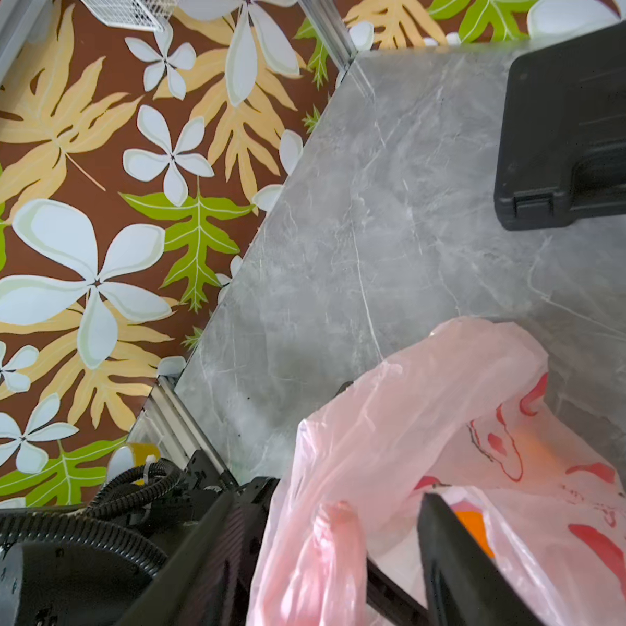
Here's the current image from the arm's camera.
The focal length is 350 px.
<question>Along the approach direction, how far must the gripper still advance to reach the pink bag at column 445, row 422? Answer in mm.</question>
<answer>It's 74 millimeters.</answer>
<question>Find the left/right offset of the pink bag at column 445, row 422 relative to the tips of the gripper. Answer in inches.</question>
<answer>My estimate is 2.3 inches right.</answer>
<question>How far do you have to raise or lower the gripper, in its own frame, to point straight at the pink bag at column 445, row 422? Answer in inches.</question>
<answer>Go 1.5 inches down.</answer>
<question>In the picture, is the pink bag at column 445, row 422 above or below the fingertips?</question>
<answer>In the picture, the pink bag at column 445, row 422 is above the fingertips.</answer>
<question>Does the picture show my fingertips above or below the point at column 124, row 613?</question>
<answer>The fingertips appear above the point at column 124, row 613 in the picture.</answer>
